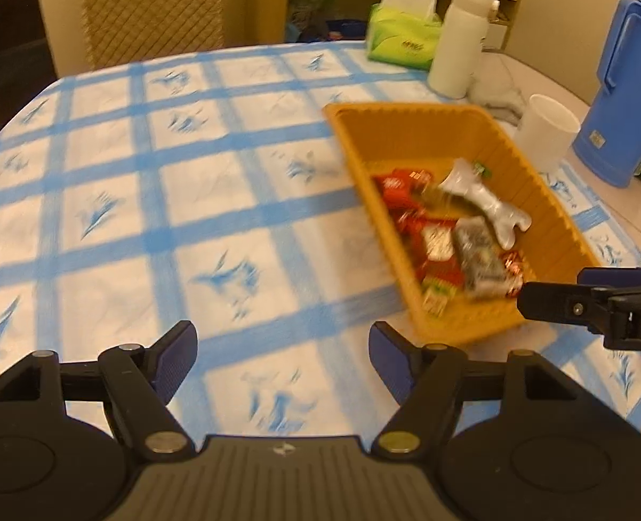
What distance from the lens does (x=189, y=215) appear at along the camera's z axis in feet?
1.21

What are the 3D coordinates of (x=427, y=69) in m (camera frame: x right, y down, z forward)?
(0.192, -0.326, 0.616)

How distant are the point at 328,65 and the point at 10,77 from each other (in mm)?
2494

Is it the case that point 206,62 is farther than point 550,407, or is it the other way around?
point 206,62

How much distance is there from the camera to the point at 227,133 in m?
0.45

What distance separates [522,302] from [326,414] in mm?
158

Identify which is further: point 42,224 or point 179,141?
point 179,141

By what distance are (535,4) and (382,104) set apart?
1.19 meters

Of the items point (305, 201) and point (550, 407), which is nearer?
point (550, 407)

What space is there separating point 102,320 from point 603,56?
0.71 meters

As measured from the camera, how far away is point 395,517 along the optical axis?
47 mm

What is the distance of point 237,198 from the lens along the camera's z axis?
15.30 inches

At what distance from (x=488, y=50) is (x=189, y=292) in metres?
0.83

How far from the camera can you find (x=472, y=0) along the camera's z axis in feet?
1.46

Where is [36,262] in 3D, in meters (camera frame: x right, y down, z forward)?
(-0.269, 0.007, 0.309)

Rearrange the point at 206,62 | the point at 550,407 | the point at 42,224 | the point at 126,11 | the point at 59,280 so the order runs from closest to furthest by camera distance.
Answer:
1. the point at 550,407
2. the point at 59,280
3. the point at 42,224
4. the point at 206,62
5. the point at 126,11

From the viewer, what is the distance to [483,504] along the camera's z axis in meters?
0.05

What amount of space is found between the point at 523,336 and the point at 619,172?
39.9 cm

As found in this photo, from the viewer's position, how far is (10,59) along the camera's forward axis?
75.75 inches

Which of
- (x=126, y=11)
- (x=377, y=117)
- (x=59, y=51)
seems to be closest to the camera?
(x=377, y=117)

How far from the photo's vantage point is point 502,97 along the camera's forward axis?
55.1 centimetres

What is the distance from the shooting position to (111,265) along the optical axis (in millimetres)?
323

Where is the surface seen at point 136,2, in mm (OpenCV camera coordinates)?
(-519, -744, 882)
